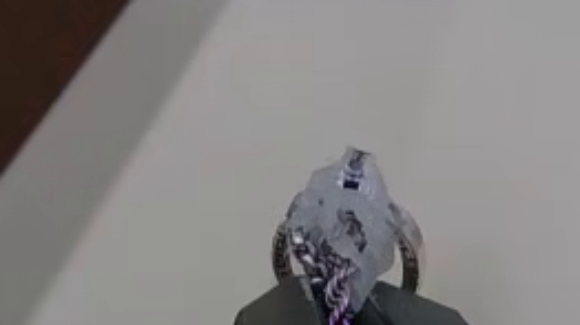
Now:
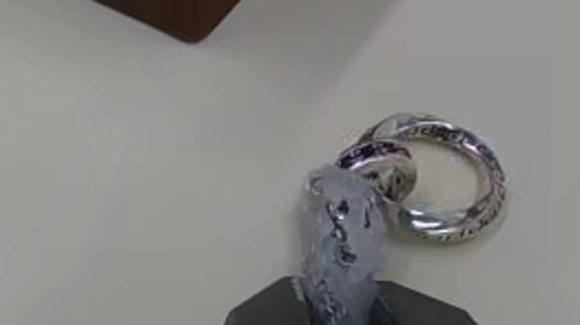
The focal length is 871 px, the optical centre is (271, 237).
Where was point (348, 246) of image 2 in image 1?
moved
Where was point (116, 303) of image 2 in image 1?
out of view
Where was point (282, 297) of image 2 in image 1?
on the gripper
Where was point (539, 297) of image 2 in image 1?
out of view
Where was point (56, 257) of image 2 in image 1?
out of view
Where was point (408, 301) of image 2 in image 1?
on the gripper
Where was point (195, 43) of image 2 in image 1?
out of view
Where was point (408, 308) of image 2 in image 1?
on the gripper
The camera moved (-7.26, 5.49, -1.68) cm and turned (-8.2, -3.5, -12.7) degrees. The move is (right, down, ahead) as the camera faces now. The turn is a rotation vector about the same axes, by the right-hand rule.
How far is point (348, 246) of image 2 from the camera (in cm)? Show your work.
In image 1: it moved, so can't triangulate
Estimated depth ~ 10.1 cm
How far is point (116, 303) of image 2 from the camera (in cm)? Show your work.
In image 1: out of view, so can't triangulate
Estimated depth ~ 10.4 cm
